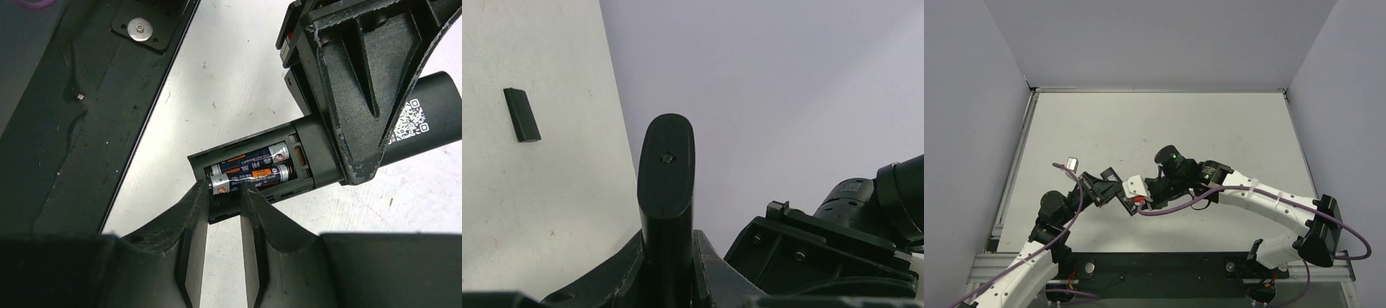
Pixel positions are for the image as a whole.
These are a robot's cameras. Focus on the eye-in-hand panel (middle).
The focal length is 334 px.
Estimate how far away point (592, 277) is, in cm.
8.6
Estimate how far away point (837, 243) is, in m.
0.210
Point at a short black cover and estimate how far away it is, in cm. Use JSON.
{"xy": [520, 115], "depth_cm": 39.0}
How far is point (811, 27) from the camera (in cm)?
76.2
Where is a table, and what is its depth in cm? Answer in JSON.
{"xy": [500, 210], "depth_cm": 33.9}
